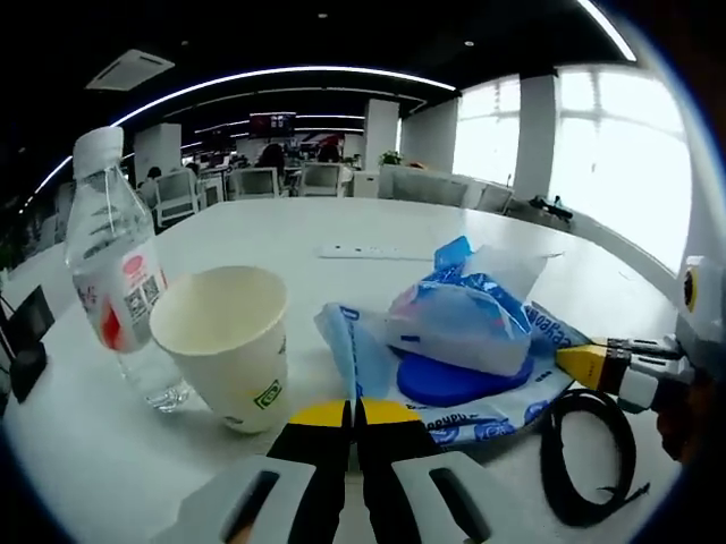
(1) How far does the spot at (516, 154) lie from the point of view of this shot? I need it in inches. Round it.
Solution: about 81 inches
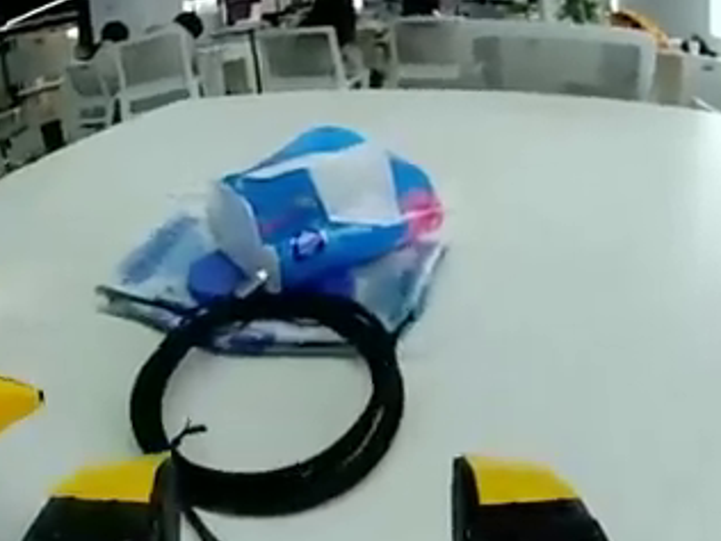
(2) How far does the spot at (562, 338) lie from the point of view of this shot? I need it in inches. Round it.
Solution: about 10 inches
